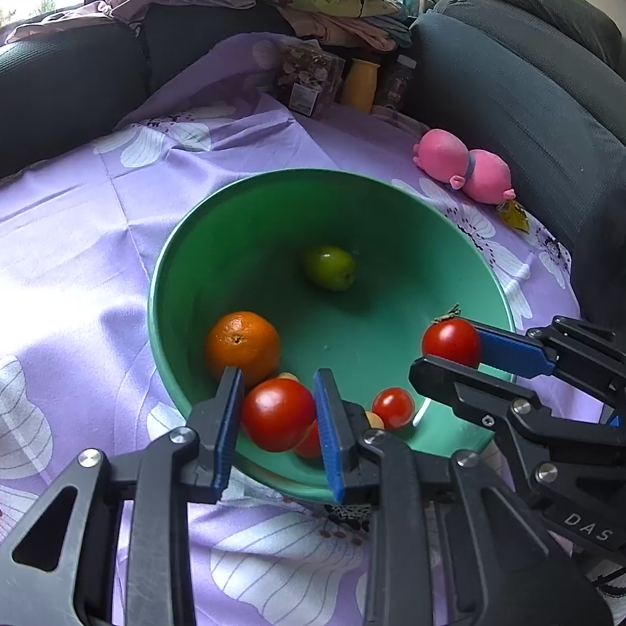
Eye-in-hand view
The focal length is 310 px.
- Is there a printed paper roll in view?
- No
- Along the viewing direction, how far away is the yellow bottle? Answer "n/a" if you can't see it.
- 19.7 in
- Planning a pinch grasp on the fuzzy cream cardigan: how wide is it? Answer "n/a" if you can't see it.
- n/a
- Where in the image do you see a green bowl, and how far from the camera (in inches)? Answer "n/a" if you can't see it.
- column 200, row 252, 7.0 in
- Locate a green fruit and estimate the distance from the camera (inches). Answer "n/a" if you can't see it.
- column 329, row 268, 8.8 in
